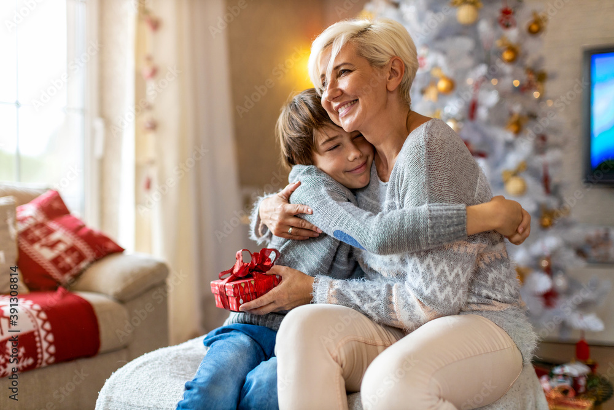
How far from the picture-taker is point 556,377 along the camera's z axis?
205 cm

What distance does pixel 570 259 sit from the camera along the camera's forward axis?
252 centimetres

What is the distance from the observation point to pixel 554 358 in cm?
266

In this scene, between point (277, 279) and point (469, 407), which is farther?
point (277, 279)

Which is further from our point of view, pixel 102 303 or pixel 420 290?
pixel 102 303

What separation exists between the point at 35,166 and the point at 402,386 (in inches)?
105

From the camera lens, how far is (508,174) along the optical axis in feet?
8.26

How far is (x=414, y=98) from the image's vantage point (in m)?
2.73

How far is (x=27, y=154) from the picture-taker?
2795 mm

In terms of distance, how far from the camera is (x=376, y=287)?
3.70 feet

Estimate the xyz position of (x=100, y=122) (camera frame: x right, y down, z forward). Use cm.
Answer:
(-127, -50, 302)

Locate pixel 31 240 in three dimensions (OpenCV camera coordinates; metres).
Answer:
(-1.17, 0.15, 2.08)

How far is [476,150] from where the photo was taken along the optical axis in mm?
2600

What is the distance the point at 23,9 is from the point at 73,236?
1384mm

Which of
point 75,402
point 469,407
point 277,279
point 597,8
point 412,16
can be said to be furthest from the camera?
point 597,8

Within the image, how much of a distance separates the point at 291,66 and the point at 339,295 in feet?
10.4

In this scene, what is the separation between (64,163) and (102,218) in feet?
1.31

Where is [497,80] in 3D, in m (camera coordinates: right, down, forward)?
(0.98, -0.64, 2.54)

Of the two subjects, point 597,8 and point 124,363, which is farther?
point 597,8

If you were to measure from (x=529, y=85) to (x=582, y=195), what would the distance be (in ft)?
4.54

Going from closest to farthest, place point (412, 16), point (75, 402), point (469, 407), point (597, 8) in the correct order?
point (469, 407), point (75, 402), point (412, 16), point (597, 8)

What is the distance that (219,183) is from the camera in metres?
3.28

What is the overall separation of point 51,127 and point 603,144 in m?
3.47
